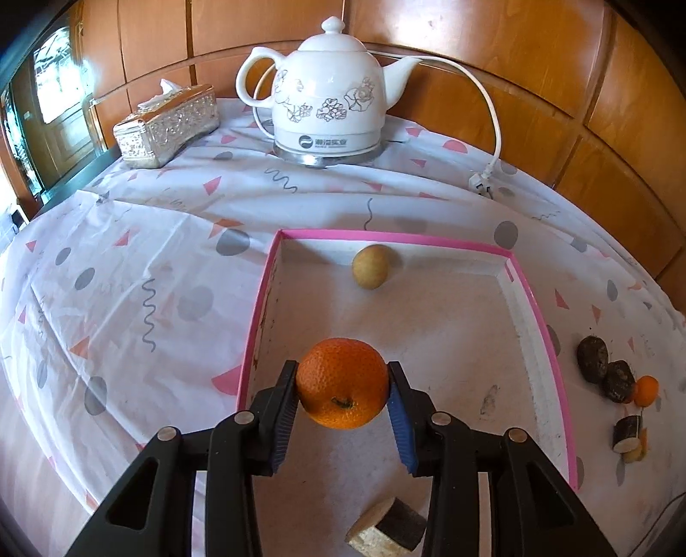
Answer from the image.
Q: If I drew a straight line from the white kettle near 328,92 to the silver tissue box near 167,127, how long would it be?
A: Roughly 10.6 in.
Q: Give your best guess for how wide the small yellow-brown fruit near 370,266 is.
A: Just about 1.1 in.
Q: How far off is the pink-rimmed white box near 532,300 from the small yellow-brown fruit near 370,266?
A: It's about 4.9 in.
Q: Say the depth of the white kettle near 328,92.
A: 8.7 in.
